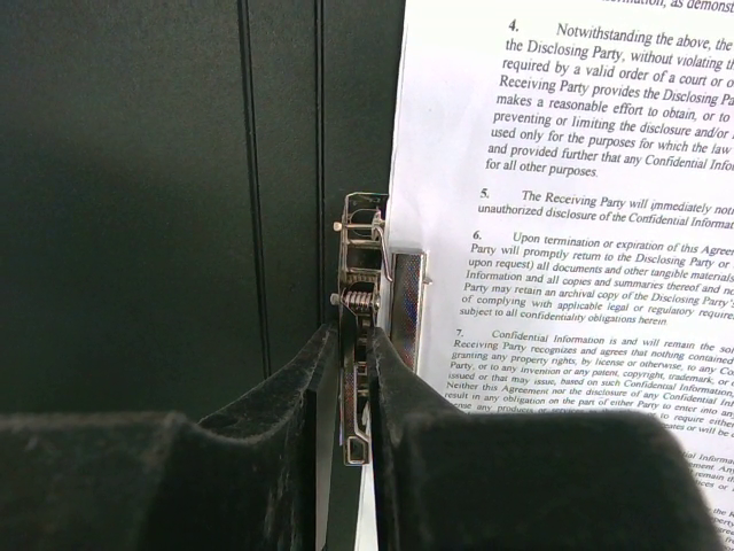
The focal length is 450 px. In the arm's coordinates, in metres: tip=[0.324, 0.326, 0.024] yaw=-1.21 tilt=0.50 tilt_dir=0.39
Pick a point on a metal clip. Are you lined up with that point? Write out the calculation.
Metal clip: pixel (362, 251)
Going straight down, the gripper lands at: (353, 337)
Gap right in the image ≈ 0.003 m
Gap up in the image ≈ 0.029 m
Image right, in the arm's axes = (cos(yaw), sin(yaw)) = (cos(-1.21), sin(-1.21)) = (0.353, -0.936)
Image up, in the arm's axes = (-sin(yaw), cos(yaw)) = (0.936, 0.353)
Move = gap right · image right + gap up · image up = 0.003 · (0.353, -0.936) + 0.029 · (0.936, 0.353) = (0.028, 0.007) m
Goal = tip + move = (0.324, 0.326) + (0.028, 0.007) = (0.352, 0.333) m
Length of the move = √(0.028² + 0.007²) = 0.029 m
Lined up (within 0.02 m)? 0.029 ≥ 0.02, so no
